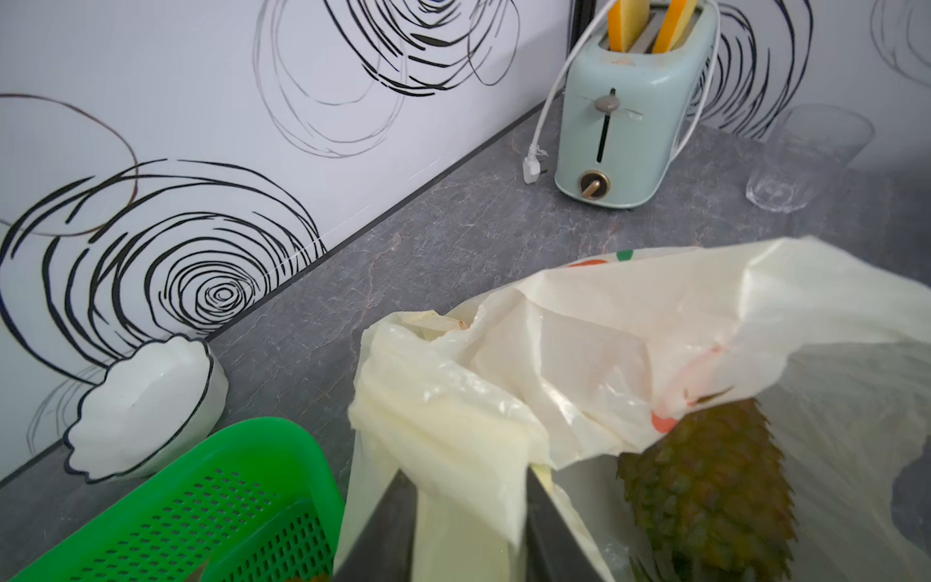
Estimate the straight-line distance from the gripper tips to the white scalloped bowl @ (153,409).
~17.3 in.

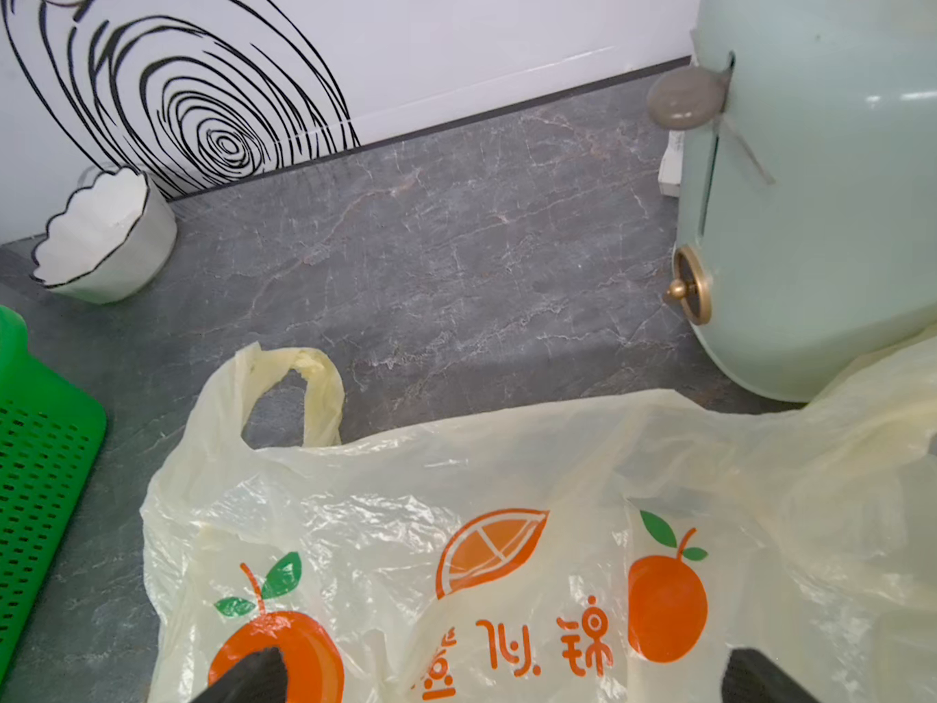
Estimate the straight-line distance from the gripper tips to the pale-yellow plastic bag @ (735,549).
~6.7 in.

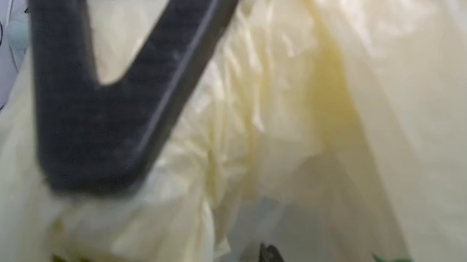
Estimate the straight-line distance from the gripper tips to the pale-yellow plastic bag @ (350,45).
~2.9 in.

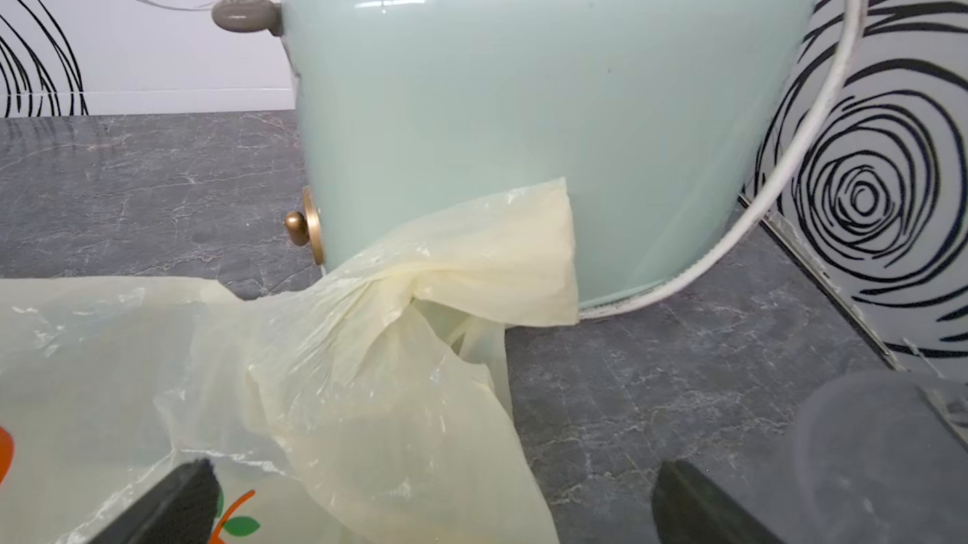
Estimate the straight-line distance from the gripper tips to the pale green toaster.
~4.5 in.

